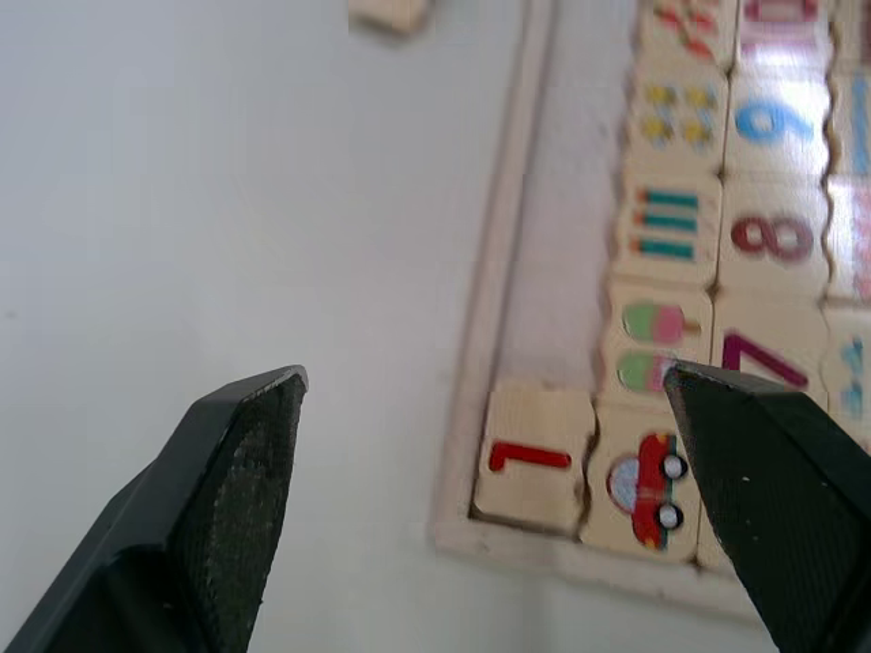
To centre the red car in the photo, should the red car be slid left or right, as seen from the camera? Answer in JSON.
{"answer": "left"}
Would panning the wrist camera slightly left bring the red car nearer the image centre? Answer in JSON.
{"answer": "no"}
